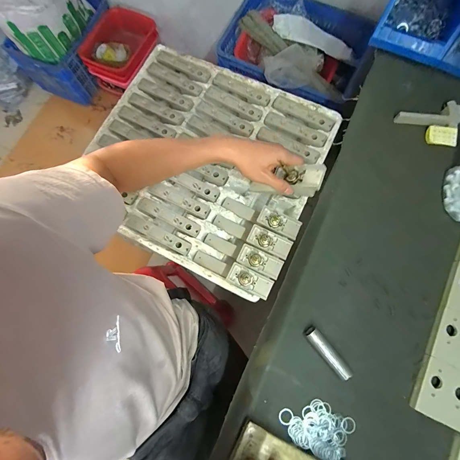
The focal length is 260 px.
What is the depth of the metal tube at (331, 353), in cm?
44.1
